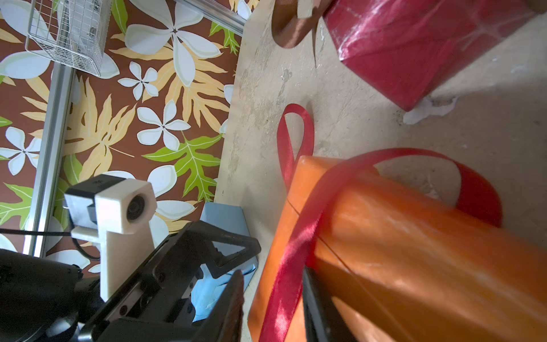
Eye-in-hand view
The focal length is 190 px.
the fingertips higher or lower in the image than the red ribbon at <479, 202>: lower
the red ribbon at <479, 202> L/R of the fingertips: right
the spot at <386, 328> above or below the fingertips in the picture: below
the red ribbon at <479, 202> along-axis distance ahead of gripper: 23 mm
